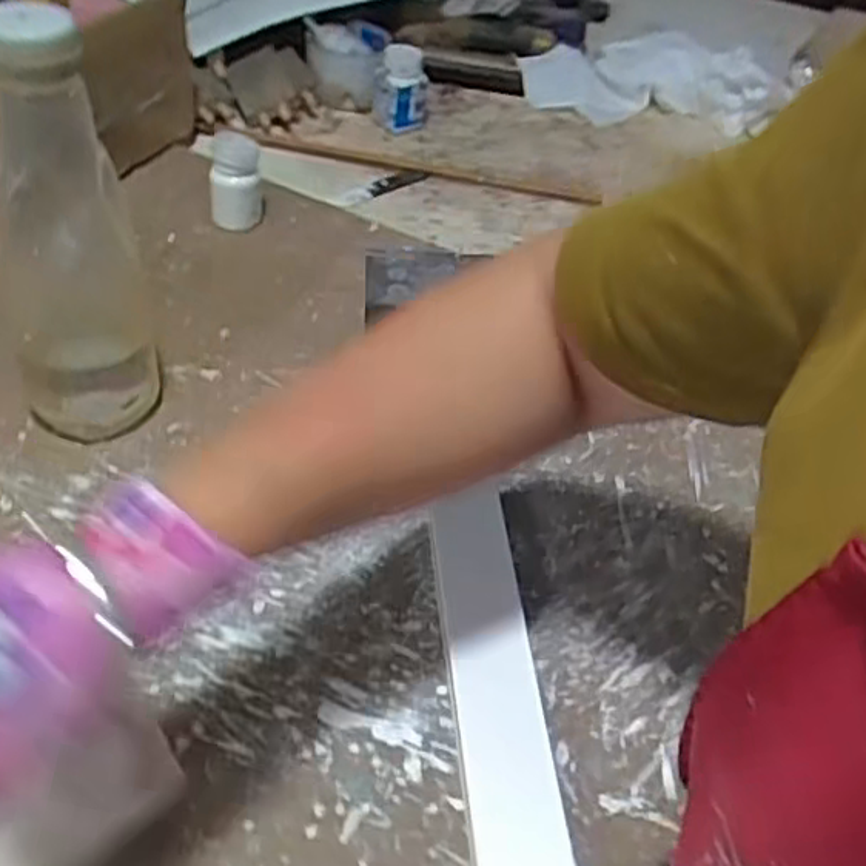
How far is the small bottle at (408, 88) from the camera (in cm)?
82.6
